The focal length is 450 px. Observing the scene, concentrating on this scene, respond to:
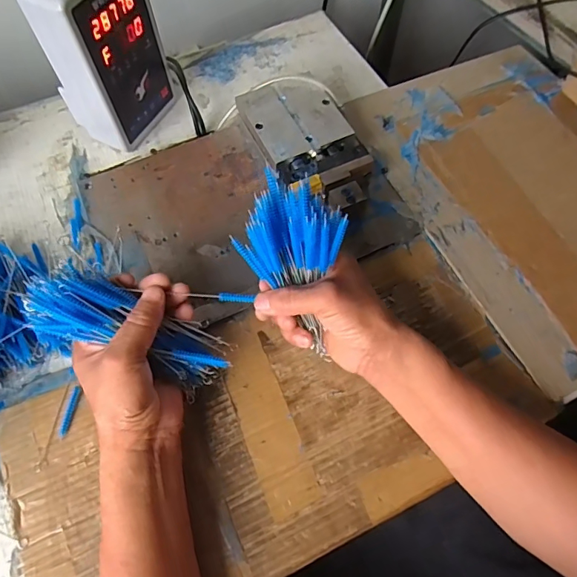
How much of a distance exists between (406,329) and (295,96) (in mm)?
310

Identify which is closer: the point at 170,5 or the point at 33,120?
the point at 33,120

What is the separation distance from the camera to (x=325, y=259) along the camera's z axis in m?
0.367

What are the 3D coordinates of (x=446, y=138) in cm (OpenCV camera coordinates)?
(18.9, -18.0, 54.3)

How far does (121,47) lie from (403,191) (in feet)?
1.099

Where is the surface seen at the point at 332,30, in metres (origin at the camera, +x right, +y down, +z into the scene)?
(0.064, -0.375, 0.659)

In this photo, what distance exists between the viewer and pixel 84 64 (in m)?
0.439

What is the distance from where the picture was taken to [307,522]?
1.199 feet

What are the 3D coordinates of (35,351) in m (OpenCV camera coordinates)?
(-0.236, 0.058, 0.422)

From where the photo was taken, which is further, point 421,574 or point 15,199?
point 15,199

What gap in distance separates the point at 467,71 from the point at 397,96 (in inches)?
4.56

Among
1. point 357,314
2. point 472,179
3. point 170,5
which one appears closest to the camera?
point 357,314

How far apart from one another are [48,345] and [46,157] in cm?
25.4

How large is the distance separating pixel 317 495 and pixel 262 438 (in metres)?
0.065

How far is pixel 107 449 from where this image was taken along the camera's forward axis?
1.100 feet

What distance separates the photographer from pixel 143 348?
0.347 m

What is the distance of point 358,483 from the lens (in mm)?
379

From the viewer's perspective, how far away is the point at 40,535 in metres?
0.366

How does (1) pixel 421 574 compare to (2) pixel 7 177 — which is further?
(2) pixel 7 177

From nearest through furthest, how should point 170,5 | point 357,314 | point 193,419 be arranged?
point 357,314 < point 193,419 < point 170,5

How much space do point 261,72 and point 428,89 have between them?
0.224m

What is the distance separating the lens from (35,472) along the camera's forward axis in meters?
0.383

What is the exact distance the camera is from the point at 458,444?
1.160 feet
